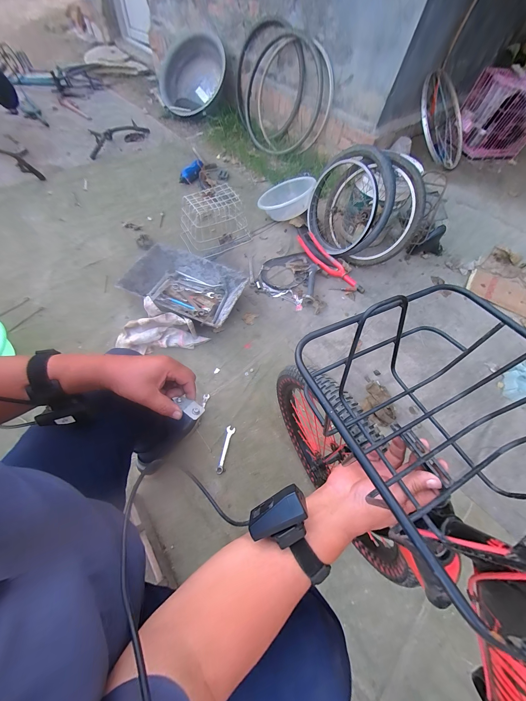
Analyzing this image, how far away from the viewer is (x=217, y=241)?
1229 millimetres

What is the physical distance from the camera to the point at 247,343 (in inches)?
41.38

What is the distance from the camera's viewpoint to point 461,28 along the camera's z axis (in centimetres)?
121.9

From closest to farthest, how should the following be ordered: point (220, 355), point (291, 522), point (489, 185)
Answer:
point (291, 522)
point (220, 355)
point (489, 185)

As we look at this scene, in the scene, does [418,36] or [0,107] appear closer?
[418,36]

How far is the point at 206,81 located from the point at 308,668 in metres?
2.833

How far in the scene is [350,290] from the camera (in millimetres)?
1240

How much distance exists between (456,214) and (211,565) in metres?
2.018

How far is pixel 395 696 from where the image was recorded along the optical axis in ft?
1.943

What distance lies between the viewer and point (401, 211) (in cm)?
129.5

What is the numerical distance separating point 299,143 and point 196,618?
2138 mm

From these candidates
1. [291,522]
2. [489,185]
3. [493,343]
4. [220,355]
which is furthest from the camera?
[489,185]

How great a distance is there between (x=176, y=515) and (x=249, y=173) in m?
1.885

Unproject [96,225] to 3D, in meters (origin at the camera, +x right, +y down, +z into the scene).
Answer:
(-0.907, -0.681, 1.324)

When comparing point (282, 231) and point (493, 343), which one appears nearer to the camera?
point (493, 343)

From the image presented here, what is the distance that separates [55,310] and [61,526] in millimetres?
1092

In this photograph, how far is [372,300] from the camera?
4.051ft

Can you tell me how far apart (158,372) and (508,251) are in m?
1.909

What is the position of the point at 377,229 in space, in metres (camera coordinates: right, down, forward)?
(0.527, -0.554, 1.114)

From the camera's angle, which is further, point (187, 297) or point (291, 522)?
point (187, 297)

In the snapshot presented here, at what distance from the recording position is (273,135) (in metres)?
1.769

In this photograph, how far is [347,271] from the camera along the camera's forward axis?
128.4 centimetres

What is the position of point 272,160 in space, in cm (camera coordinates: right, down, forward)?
(6.7, -132.3, 169.3)
